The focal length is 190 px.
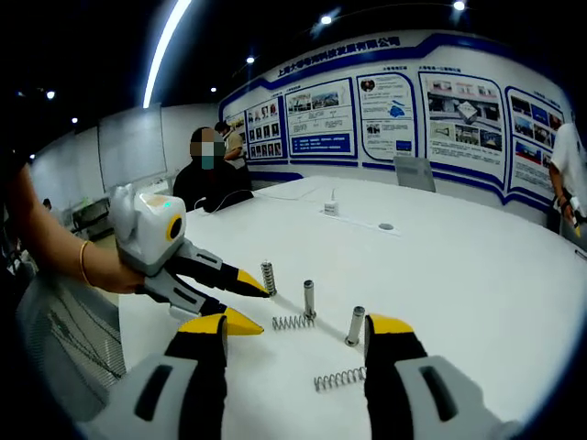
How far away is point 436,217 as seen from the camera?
1.655ft

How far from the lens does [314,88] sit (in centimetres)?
218.4

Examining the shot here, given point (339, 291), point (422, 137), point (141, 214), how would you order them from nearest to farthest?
point (141, 214) < point (339, 291) < point (422, 137)

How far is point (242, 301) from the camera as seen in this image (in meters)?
0.266

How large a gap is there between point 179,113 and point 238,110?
161.0cm

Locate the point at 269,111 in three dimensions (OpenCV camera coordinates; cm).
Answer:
(-48.7, -202.5, 292.8)

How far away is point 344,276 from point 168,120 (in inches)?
197.86

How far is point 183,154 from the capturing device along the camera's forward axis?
3.850 meters

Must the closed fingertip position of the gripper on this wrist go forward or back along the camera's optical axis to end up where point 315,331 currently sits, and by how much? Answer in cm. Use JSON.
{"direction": "forward", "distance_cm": 8.5}

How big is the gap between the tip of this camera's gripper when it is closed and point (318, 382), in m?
0.096

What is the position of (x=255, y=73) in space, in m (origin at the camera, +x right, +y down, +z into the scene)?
(-0.795, -2.932, 2.773)

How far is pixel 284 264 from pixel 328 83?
2596 mm

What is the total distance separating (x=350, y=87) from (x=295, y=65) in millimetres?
1065

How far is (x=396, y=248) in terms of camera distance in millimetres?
369

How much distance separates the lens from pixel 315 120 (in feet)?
7.917

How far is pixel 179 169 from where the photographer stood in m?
3.883

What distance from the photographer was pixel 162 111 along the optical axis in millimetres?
3089

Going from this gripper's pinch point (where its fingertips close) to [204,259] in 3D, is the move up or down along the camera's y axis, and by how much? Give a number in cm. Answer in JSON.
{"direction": "up", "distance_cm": 2.2}

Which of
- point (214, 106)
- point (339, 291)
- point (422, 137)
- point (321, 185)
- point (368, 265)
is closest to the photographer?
point (339, 291)

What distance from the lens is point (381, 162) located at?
2.029m

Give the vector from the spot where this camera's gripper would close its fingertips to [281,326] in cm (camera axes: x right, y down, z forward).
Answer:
(-2.4, 6.5, 9.4)

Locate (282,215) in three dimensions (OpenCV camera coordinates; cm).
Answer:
(-4.7, -3.4, 59.9)

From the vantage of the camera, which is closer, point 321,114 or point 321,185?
point 321,185

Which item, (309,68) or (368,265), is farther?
(309,68)

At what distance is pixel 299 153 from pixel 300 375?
299.9 centimetres

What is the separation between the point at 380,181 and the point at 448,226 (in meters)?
1.878

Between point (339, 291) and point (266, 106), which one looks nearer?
point (339, 291)
